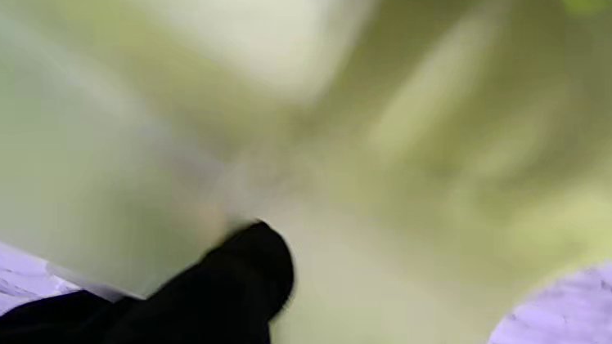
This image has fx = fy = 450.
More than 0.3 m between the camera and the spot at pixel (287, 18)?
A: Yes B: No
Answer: B
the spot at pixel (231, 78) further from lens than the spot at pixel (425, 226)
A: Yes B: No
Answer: B
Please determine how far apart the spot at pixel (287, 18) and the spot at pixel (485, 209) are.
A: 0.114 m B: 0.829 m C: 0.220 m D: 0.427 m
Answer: A
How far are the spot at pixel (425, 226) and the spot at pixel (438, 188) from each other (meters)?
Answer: 0.021 m
